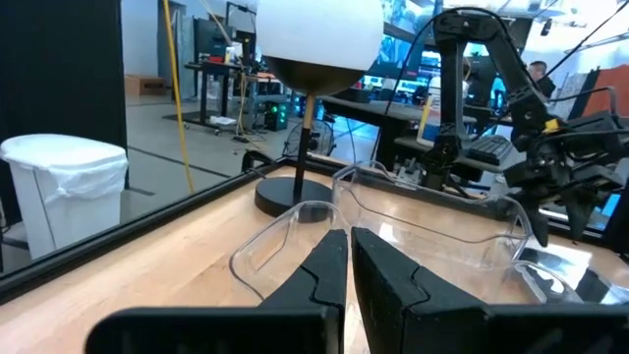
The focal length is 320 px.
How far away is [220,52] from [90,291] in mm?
4496

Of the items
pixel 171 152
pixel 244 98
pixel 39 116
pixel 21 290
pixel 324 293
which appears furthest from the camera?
pixel 244 98

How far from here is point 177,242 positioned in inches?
16.42

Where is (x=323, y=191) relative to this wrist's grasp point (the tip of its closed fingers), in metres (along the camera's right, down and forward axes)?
(0.003, 0.002, 0.504)

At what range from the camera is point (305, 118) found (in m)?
0.537

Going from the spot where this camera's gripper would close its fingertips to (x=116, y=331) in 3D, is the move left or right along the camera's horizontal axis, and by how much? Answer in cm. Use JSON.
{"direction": "left", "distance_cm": 3.3}

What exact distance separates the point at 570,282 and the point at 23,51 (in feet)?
7.700

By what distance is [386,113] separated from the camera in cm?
118.3

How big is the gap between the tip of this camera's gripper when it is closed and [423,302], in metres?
0.052

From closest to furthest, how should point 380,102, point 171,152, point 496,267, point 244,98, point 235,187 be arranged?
point 496,267, point 235,187, point 380,102, point 171,152, point 244,98

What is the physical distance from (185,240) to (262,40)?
0.987 ft

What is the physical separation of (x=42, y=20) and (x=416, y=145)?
200.7 centimetres

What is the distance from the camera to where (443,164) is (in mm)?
713

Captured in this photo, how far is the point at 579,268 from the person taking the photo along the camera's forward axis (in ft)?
1.697

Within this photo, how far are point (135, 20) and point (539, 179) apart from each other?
5.702m

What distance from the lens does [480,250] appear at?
534 millimetres

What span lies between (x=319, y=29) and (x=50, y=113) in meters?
2.046

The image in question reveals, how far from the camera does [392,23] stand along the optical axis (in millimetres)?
1289

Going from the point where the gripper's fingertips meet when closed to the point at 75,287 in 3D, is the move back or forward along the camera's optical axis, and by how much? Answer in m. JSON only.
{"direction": "forward", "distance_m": 0.203}

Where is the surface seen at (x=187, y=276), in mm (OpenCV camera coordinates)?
(-147, 109, 358)

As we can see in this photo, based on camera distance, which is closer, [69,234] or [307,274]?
[307,274]

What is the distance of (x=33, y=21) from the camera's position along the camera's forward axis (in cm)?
162.9

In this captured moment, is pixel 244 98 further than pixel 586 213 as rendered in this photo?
Yes

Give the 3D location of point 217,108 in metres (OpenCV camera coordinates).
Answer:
(-1.529, -1.099, 4.887)

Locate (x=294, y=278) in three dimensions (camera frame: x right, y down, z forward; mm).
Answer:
(-5, 21, 69)

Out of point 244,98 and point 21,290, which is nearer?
point 21,290

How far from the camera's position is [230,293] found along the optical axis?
1.130ft
